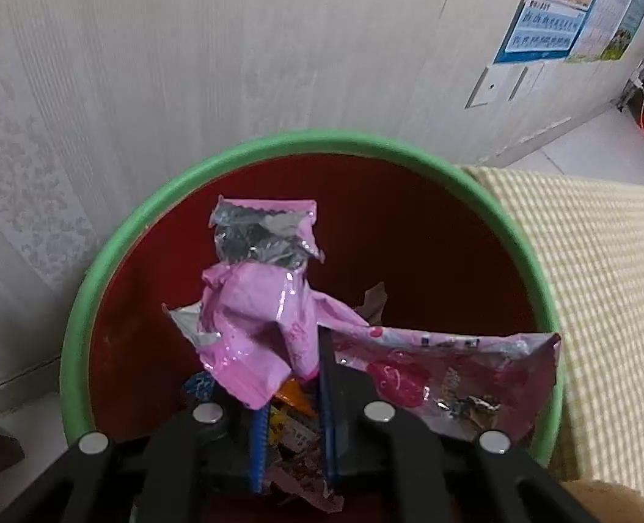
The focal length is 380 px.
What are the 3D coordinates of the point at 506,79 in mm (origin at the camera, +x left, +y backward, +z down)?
(-363, -601, -344)

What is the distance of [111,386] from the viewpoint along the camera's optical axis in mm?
157

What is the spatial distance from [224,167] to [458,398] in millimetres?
163

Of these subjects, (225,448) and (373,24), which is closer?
(225,448)

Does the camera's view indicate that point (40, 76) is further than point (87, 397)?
Yes

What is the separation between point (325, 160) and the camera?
21.9cm

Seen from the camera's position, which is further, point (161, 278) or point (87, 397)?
point (161, 278)

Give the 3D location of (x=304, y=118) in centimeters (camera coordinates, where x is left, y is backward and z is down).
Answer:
(1.8, -40.0, -15.9)

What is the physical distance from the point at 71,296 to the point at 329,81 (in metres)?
0.398

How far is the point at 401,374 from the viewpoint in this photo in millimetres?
129

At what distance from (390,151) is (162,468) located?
19.7cm

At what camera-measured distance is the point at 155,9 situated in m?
0.204

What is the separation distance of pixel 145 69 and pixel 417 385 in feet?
0.921

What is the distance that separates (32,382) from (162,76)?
1.784 feet

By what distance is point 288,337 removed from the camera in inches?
3.45

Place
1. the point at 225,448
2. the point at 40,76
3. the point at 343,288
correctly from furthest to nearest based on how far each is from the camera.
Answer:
1. the point at 343,288
2. the point at 40,76
3. the point at 225,448

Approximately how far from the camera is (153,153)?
0.314m

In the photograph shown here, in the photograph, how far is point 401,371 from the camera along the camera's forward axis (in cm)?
12.8

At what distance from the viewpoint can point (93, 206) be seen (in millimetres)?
314

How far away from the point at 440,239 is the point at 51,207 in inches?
12.98

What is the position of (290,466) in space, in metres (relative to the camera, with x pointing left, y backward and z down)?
(0.023, -0.278, 0.170)

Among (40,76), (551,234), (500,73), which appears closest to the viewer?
(40,76)

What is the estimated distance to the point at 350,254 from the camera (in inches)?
11.37
